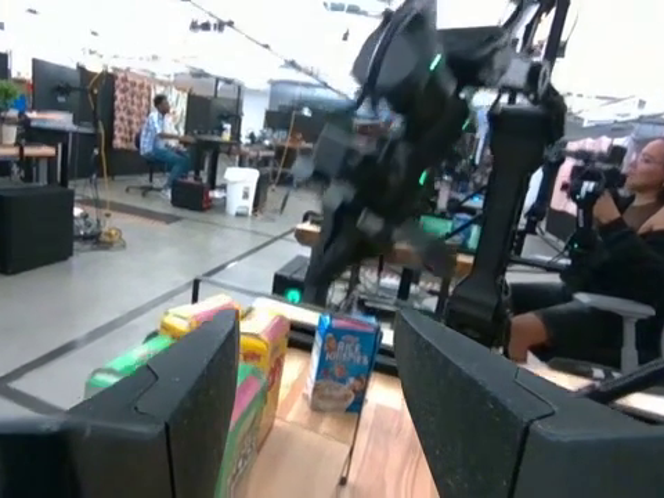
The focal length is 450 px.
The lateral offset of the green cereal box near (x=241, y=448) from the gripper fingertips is 38 millimetres left.
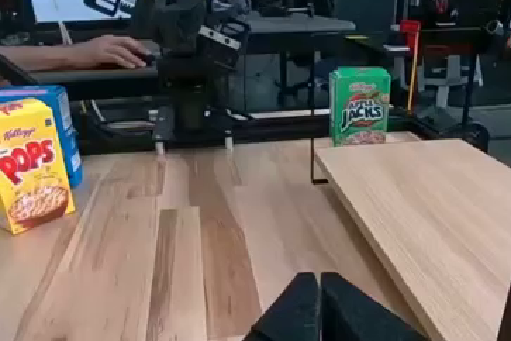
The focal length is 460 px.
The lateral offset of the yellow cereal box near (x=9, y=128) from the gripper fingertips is 276 millimetres left.
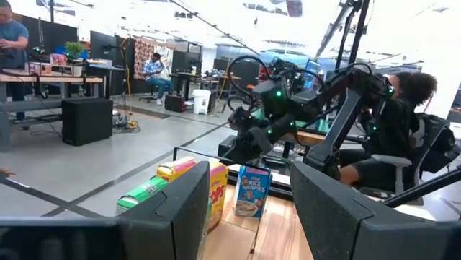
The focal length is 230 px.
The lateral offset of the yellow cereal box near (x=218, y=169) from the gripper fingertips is 36 millimetres left.
